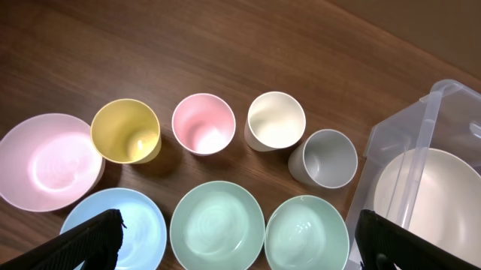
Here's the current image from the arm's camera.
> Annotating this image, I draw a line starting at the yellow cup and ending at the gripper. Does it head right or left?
right
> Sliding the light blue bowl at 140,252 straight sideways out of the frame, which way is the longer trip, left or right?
right
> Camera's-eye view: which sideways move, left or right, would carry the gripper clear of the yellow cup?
right
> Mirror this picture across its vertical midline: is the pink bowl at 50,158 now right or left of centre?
right
